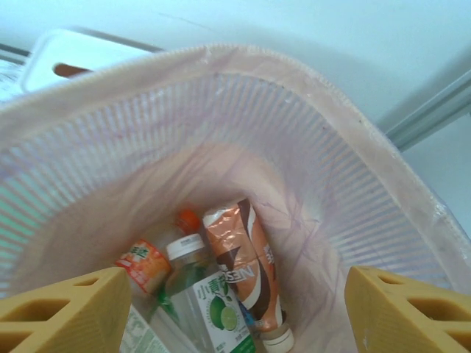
Would the orange-label bottle at pixel [143, 265] be on the left or right hand side of a person looking over the camera's shoulder? Answer: left
If the photo were rotated 90 degrees counterclockwise, would the brown bottle at pixel [243, 265] appear above or below the orange-label bottle at pixel [143, 265]? Answer: above
